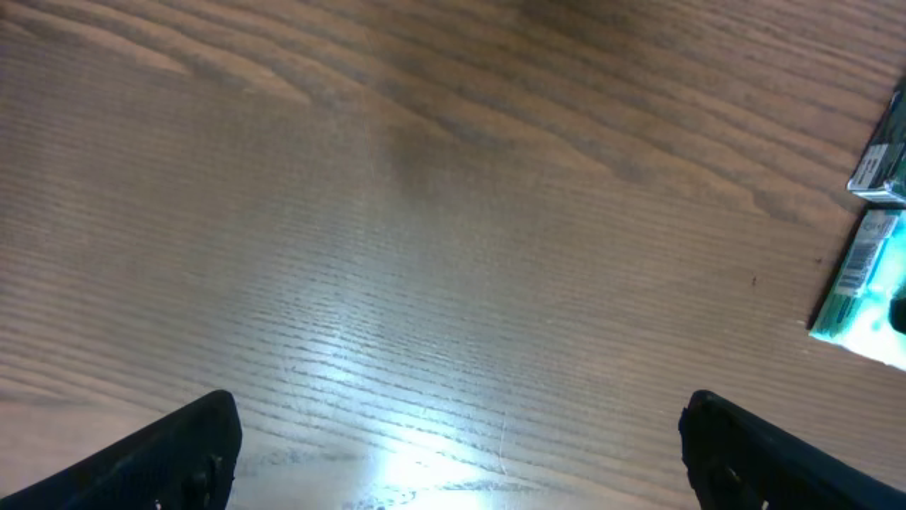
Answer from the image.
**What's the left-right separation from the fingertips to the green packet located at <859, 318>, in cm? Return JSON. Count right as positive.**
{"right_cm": 20.8}

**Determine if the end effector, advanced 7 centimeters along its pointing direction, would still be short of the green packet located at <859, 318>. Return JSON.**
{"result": true}

